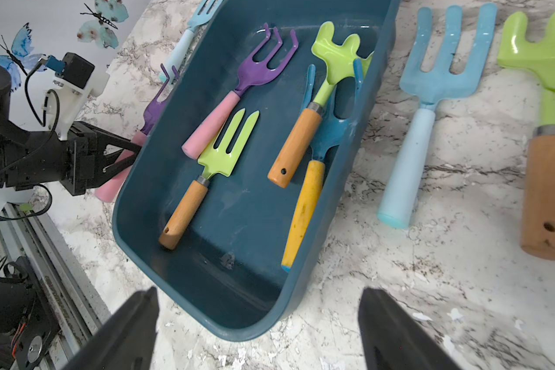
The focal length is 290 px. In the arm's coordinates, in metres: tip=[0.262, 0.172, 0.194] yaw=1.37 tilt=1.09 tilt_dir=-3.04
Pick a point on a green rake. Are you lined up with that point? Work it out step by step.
Green rake: pixel (331, 59)
Where the gripper would land if it went straight down: (365, 325)
Offset right in the image ≈ 0.015 m, after correcting for the viewing angle (in raw pixels, the point is left of the landing spot)
Offset up in the image ≈ 0.230 m
Image right, in the arm's axes = (cos(yaw), sin(yaw)) = (cos(1.37), sin(1.37)) = (0.199, 0.980)
Image up, in the arm's axes = (-sin(yaw), cos(yaw)) = (-0.980, 0.199)
Move = offset right · image right + offset up · image up = 0.015 · (0.199, 0.980) + 0.230 · (-0.980, 0.199) = (-0.222, 0.060) m
Target = tip + move = (0.262, 0.172) + (-0.222, 0.060) = (0.040, 0.232) m
Length of the move = √((-0.222)² + 0.060²) = 0.230 m
Lined up (within 0.02 m)? 0.230 ≥ 0.02, so no
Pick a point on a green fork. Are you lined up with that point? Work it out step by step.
Green fork: pixel (227, 149)
Where the gripper would land if it went straight down: (365, 325)
Offset right in the image ≈ -0.134 m
Offset up in the image ≈ 0.180 m
Image right, in the arm's axes = (cos(yaw), sin(yaw)) = (cos(1.37), sin(1.37)) = (0.199, 0.980)
Image up, in the arm's axes = (-sin(yaw), cos(yaw)) = (-0.980, 0.199)
Move = offset right · image right + offset up · image up = -0.134 · (0.199, 0.980) + 0.180 · (-0.980, 0.199) = (-0.203, -0.096) m
Target = tip + move = (0.262, 0.172) + (-0.203, -0.096) = (0.059, 0.076) m
Length of the move = √((-0.203)² + (-0.096)²) = 0.225 m
Lined up (within 0.02 m)? 0.225 ≥ 0.02, so no
